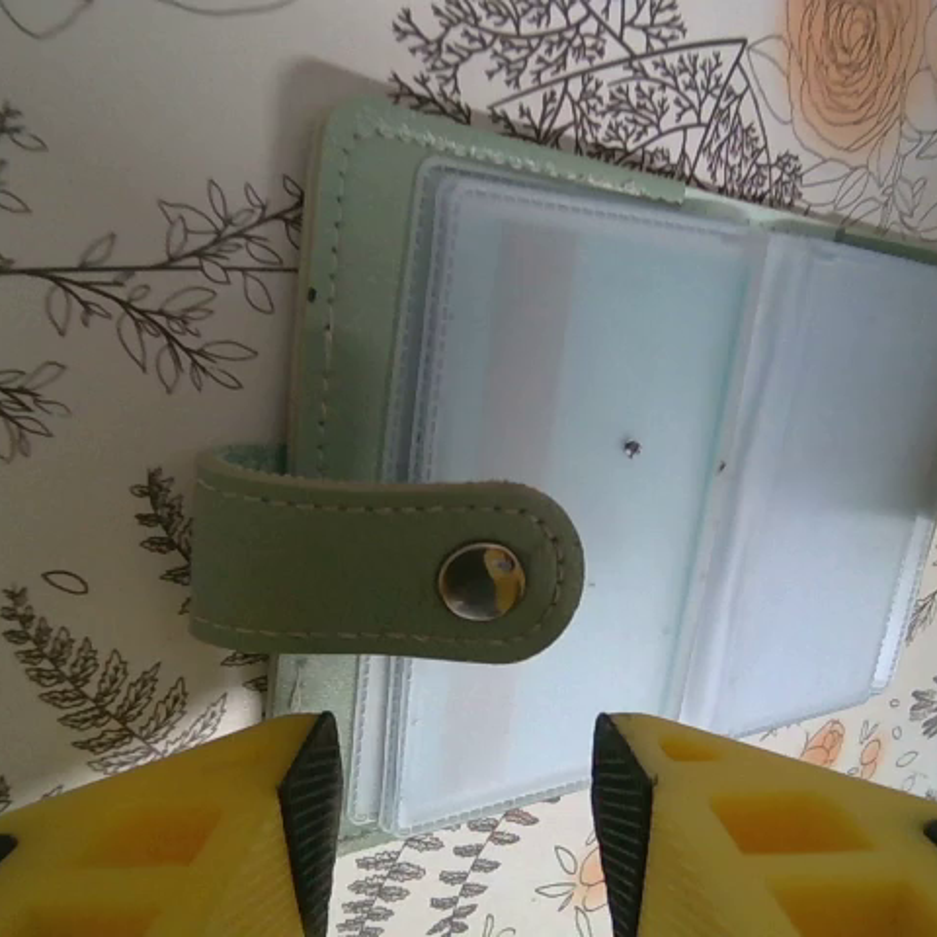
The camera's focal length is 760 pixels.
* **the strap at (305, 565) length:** 4.4 centimeters
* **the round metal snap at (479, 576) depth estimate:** 8.4 centimeters
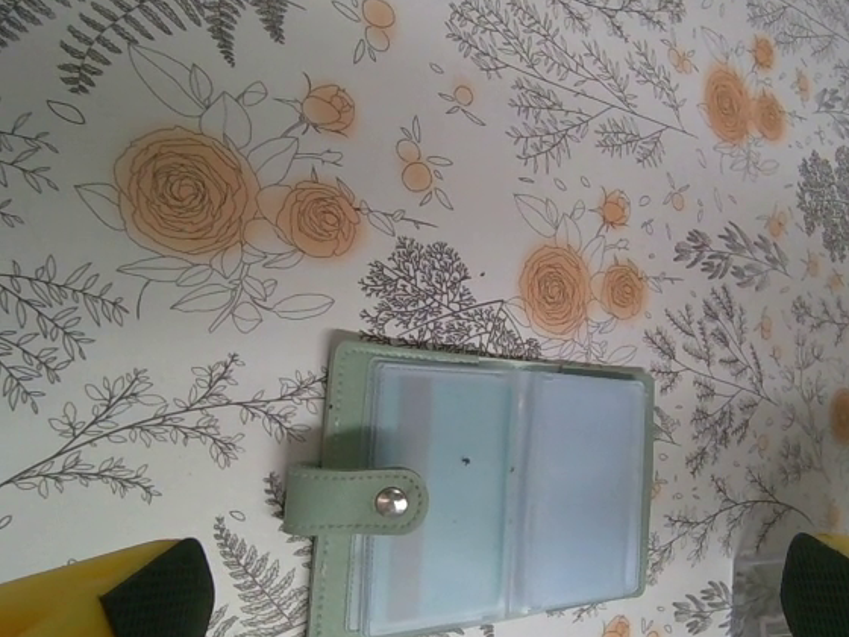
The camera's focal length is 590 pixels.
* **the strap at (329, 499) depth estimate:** 18.4 centimeters
